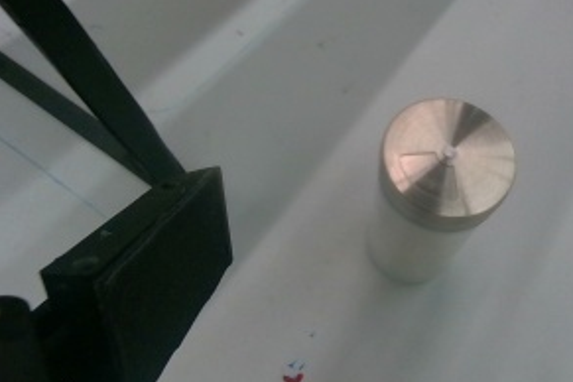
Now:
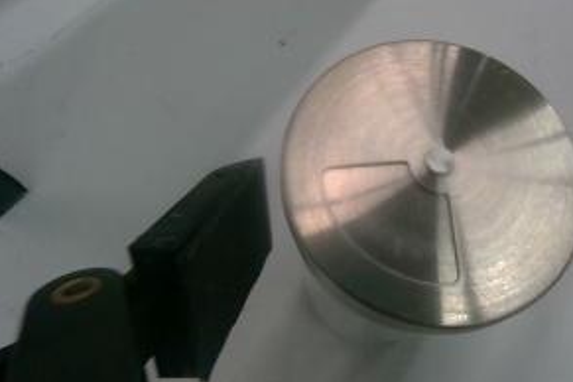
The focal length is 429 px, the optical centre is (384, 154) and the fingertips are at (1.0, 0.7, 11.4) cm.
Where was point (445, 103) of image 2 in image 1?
[453, 127]
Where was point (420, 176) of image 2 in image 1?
[441, 158]
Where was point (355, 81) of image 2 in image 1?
[410, 118]
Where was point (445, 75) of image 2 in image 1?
[454, 115]
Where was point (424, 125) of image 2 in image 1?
[442, 136]
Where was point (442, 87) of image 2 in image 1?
[452, 120]
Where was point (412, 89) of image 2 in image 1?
[437, 121]
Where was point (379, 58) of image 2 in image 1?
[420, 108]
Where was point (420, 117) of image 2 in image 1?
[441, 133]
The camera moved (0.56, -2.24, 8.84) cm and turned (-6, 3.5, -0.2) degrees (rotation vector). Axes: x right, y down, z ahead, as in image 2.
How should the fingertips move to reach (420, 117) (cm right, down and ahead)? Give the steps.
Same point in image 1: (441, 133)
Lens distortion: small
Without the rotation = (441, 133) rotated by (6, -3.5, 0.2) degrees = (415, 88)
Disparity in y = 88 - 117 = -29 px
Pixels from centre = 88 - 154 = -66 px
Depth = (focal length * move down - pixels from centre * move ahead) / disparity = (429 * (-2.24) - (-66) * 8.84) / (-29) = (-960.96 - (-583.44)) / (-29) = -377.52 / (-29) = 13.0 cm
Right of the camera = (x - centre x) * depth / focal length = (420 - 384) * 13.0 / 429 = 1.1 cm
Down from the camera = (y - centre y) * depth / focal length = (117 - 154) * 13.0 / 429 = -1.1 cm
Offset = (right, down, depth) - fingertips = (1.1, -1.1, 13.0) - (1.0, 0.7, 11.4) = (0.1, -1.8, 1.6) cm
Would the fingertips close on that exact spot? no
